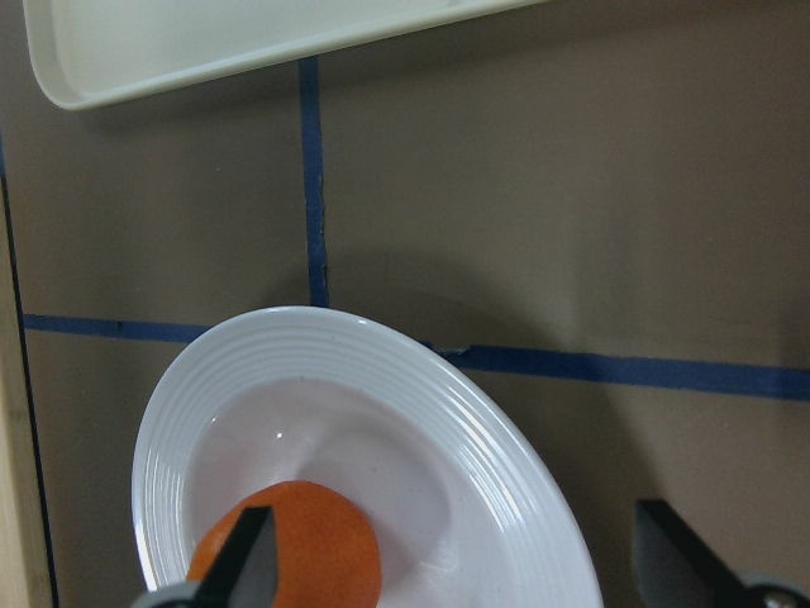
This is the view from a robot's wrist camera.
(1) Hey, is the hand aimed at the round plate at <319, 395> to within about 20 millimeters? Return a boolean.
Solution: False
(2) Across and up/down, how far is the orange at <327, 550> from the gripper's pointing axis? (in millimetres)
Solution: left 43; down 43
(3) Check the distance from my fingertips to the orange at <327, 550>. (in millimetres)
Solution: 85
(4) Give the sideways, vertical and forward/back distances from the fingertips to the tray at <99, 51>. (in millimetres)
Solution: left 172; up 171; forward 162
